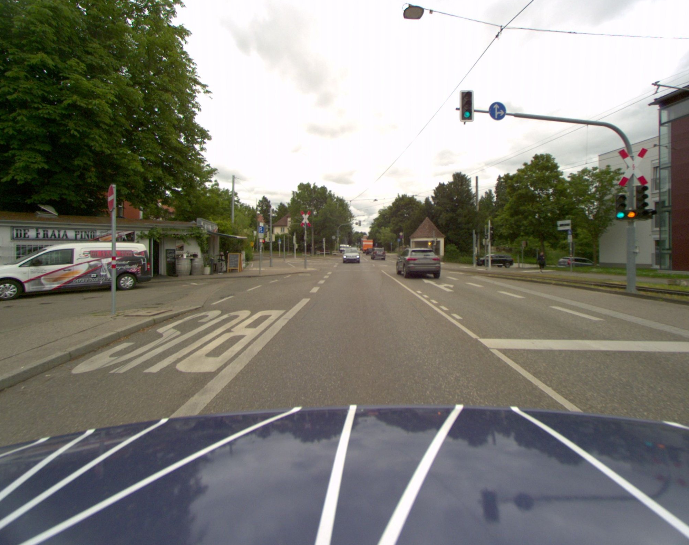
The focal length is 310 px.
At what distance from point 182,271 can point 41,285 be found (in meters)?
6.61

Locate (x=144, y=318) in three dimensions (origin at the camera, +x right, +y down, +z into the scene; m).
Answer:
(-4.61, 1.03, 7.53)

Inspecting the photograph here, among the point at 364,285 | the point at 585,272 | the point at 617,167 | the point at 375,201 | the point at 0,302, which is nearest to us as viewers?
the point at 0,302

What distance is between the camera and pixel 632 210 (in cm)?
2332

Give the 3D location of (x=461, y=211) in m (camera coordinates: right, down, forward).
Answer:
(15.57, -8.08, 40.63)

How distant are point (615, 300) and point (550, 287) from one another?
9.95ft

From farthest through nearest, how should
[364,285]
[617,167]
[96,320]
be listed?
[617,167], [364,285], [96,320]

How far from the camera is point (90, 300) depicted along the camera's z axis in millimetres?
10713

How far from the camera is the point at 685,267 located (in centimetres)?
1804

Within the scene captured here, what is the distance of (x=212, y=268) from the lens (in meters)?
18.1

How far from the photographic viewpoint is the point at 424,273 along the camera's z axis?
47.5 ft

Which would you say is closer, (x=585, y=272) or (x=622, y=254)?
(x=585, y=272)

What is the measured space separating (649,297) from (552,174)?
20419 millimetres

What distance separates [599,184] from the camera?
74.5 feet

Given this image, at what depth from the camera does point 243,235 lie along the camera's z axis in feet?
78.7

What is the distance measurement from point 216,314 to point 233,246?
1515 cm

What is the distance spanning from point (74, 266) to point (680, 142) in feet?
102

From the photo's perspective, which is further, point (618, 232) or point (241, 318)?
point (618, 232)

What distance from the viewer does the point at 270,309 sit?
356 inches

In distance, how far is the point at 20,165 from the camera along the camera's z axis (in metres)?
13.6

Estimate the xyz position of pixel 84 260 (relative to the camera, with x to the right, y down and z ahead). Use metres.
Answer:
(-8.98, -0.44, 11.20)

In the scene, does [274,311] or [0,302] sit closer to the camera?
[274,311]

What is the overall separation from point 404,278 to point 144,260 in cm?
1211
